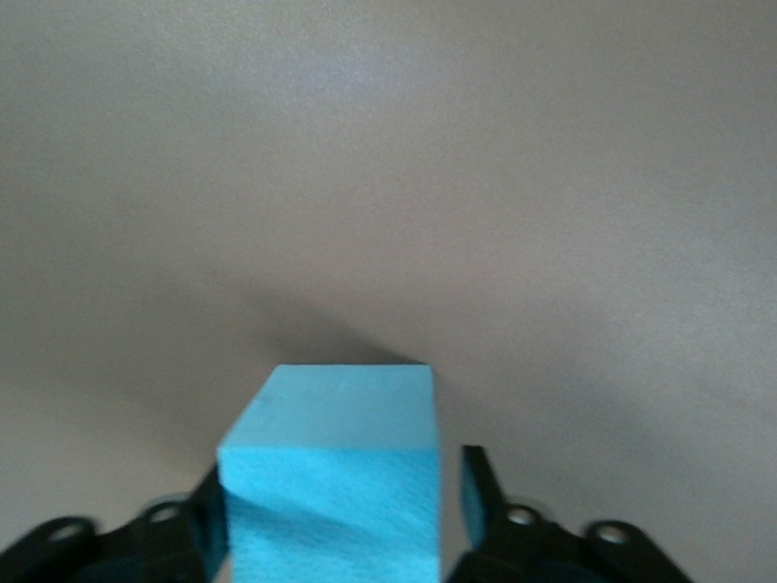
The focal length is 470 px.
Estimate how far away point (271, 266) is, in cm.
17.2
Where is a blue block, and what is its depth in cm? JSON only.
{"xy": [330, 456], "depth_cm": 11.9}
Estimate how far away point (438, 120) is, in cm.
16.1
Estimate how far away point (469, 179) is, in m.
0.165
